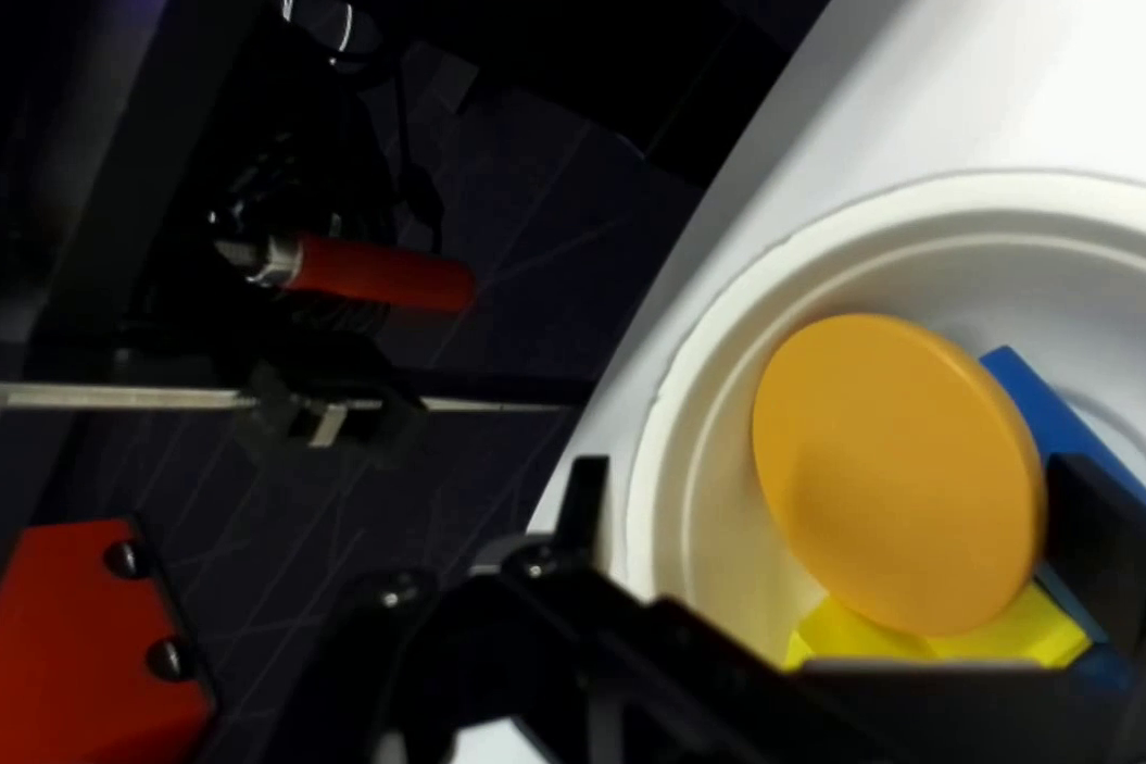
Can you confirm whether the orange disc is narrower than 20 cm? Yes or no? yes
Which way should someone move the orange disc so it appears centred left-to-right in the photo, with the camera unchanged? left
